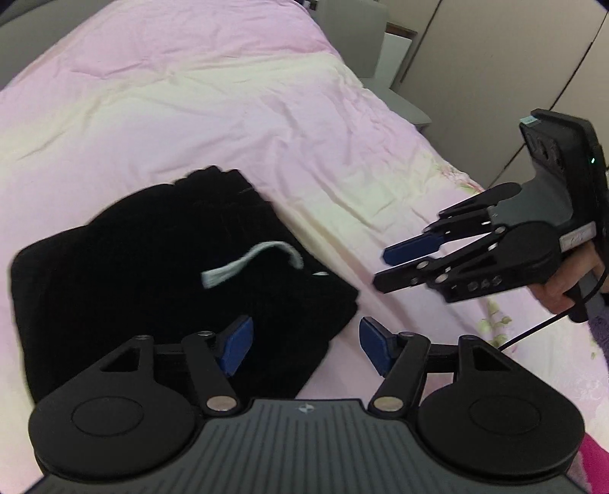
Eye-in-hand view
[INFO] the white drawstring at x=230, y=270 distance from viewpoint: 24.0 cm
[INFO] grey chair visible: yes
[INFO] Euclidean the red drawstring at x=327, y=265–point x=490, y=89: no red drawstring in this image
